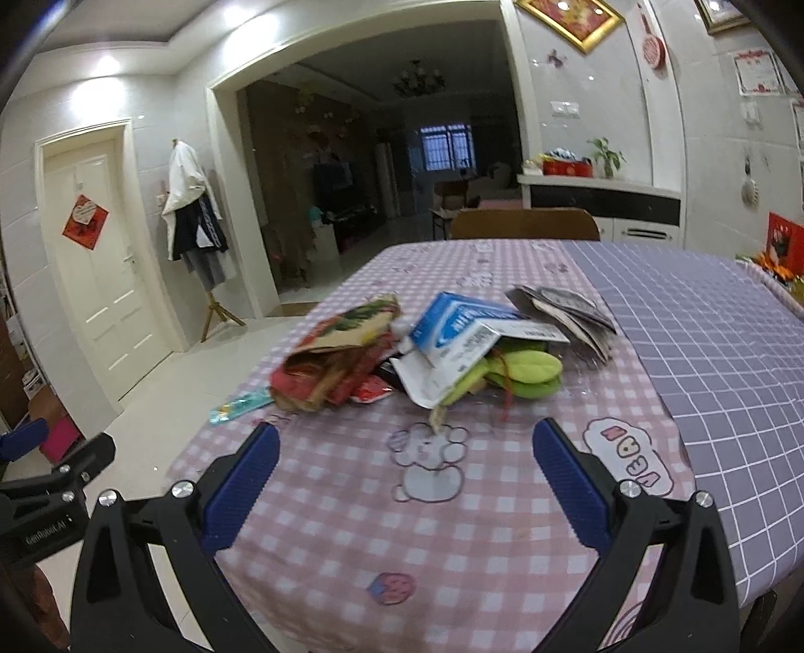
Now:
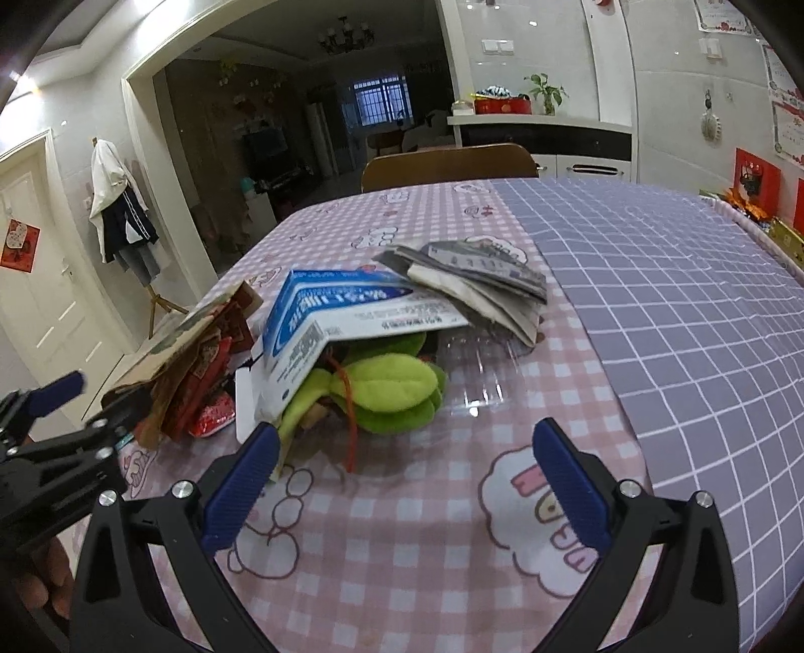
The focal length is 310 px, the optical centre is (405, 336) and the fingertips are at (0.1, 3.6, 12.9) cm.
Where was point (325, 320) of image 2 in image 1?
[490, 324]
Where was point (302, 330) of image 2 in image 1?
[471, 328]
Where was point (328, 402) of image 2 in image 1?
[487, 378]
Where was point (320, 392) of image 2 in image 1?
[485, 370]
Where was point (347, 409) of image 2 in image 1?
[504, 382]
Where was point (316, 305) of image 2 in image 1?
[477, 315]
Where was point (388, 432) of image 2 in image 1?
[533, 396]
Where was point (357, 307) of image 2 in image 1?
[505, 320]
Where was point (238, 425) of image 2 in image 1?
[411, 393]
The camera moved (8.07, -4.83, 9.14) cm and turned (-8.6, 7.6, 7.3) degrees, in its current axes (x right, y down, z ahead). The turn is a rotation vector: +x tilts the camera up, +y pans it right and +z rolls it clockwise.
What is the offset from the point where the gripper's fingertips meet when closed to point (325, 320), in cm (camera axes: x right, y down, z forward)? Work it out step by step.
Match in image 1: (490, 324)
Lens distortion: small
Without the rotation = (490, 324) rotated by (8.6, -7.6, -7.3) degrees = (443, 270)
Disparity in x = 443 - 325 = 118 px
Pixels from centre = 443 - 405 = 38 px
Depth = (focal length · move right - pixels from centre · move ahead) / disparity = (310 · 8.07 - 38 · 9.14) / 118 = (2501.7 - 347.32) / 118 = 2154.38 / 118 = 18.3 cm
Right of the camera = (x - centre x) · depth / focal length = (325 - 405) · 18.3 / 310 = -4.7 cm
Down from the camera = (y - centre y) · depth / focal length = (320 - 336) · 18.3 / 310 = -0.9 cm
From the fingertips = (right, down, depth) - fingertips = (-4.7, -0.9, 18.3) - (0.1, 3.6, 12.9) = (-4.8, -4.5, 5.4) cm
Would closing now pinch that exact spot? no
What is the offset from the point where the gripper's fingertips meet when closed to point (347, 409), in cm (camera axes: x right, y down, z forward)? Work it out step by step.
Match in image 1: (504, 382)
Lens distortion: small
Without the rotation = (504, 382) rotated by (8.6, -7.6, -7.3) degrees = (462, 325)
Disparity in x = 462 - 347 = 115 px
Pixels from centre = 462 - 405 = 57 px
Depth = (focal length · move right - pixels from centre · move ahead) / disparity = (310 · 8.07 - 57 · 9.14) / 115 = (2501.7 - 520.98) / 115 = 1980.72 / 115 = 17.2 cm
Right of the camera = (x - centre x) · depth / focal length = (347 - 405) · 17.2 / 310 = -3.2 cm
Down from the camera = (y - centre y) · depth / focal length = (409 - 336) · 17.2 / 310 = 4.1 cm
From the fingertips = (right, down, depth) - fingertips = (-3.2, 4.1, 17.2) - (0.1, 3.6, 12.9) = (-3.3, 0.5, 4.3) cm
Would closing now pinch that exact spot? no
